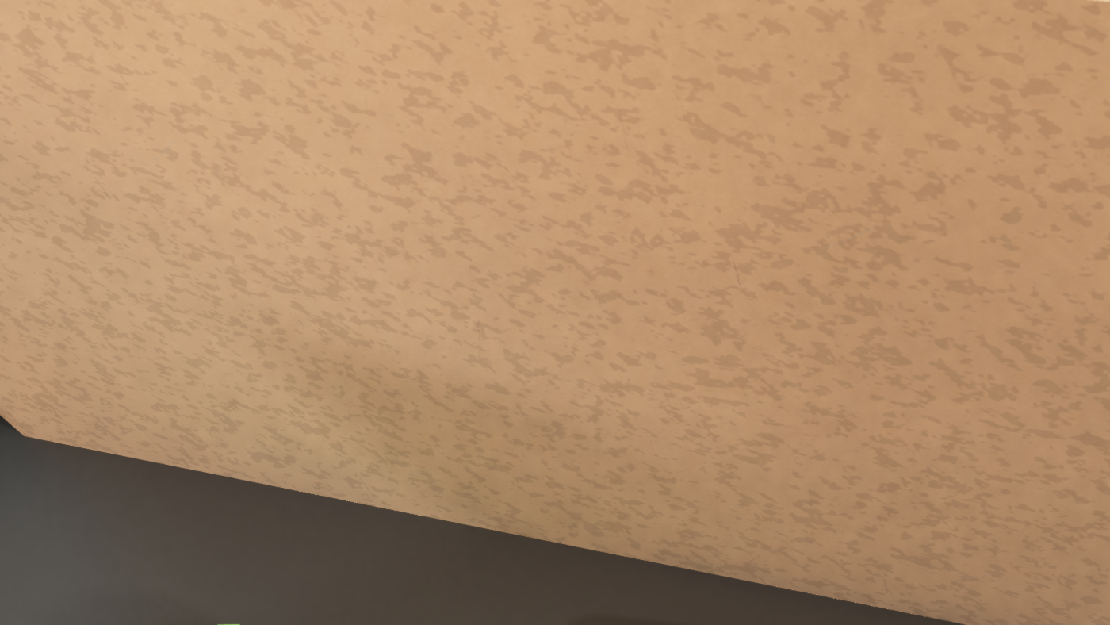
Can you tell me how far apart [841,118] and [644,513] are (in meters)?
0.18

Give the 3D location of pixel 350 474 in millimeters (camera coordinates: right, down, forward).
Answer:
(-48, 38, 502)

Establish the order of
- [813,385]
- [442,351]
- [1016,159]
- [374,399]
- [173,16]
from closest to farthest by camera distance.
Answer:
1. [1016,159]
2. [173,16]
3. [813,385]
4. [442,351]
5. [374,399]

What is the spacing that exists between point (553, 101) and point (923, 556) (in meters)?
0.15

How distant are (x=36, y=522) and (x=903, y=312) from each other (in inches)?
11.19

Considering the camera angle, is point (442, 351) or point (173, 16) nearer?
point (173, 16)

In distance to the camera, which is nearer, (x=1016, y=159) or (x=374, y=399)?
(x=1016, y=159)

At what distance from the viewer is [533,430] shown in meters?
0.44

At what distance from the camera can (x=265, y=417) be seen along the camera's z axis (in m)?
0.49

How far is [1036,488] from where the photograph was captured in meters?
0.38

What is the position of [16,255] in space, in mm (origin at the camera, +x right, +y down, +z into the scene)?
(-112, -12, 449)

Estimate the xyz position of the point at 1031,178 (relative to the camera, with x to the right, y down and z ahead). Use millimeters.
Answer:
(65, -18, 294)

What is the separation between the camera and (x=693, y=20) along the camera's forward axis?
287 mm

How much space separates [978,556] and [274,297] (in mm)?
147

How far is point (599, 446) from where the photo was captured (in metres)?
0.43

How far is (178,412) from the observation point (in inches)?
19.85

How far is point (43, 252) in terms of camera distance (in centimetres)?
44.2

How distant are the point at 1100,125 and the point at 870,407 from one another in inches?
4.22

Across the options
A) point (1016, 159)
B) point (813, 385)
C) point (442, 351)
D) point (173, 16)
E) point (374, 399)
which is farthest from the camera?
point (374, 399)

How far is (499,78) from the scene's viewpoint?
0.32 m

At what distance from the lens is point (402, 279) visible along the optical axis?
39.4 centimetres

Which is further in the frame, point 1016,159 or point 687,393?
point 687,393

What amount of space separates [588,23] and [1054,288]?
8.1cm
